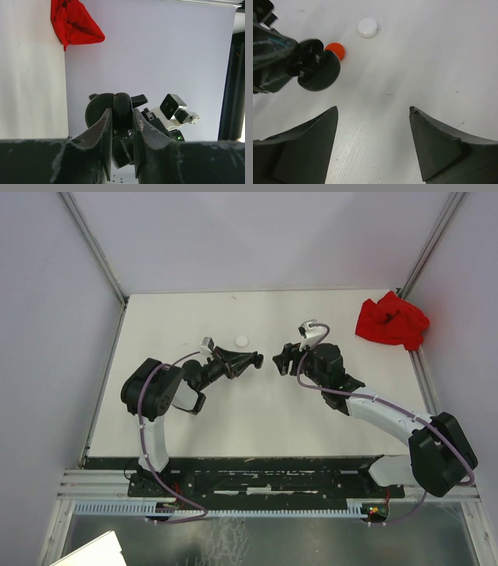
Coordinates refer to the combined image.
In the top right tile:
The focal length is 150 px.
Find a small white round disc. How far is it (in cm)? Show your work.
Location: (367, 28)
Endpoints: (357, 28), (379, 28)
Apparent span = 379 - 357 = 22 px
Physical span: about 5.0 cm
Distance from the camera = focal length * physical span / apparent span = 150 * 5.0 / 22 = 34.1 cm
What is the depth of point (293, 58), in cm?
14.3
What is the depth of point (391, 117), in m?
0.283
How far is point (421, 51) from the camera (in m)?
0.313
